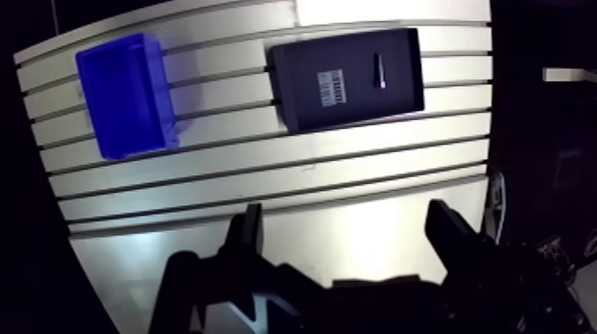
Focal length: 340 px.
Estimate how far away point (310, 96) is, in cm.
48.2
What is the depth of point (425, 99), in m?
0.501
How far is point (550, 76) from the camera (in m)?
1.443
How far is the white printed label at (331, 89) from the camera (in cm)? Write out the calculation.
True size ≈ 4.8 cm
Edges: (329, 71), (334, 104)
Size in pixels = √((334 − 329)² + (104 − 71)²) = 33 px
Depth = focal length × true size ÷ size in pixels = 340 × 4.8 ÷ 33 = 49.5 cm
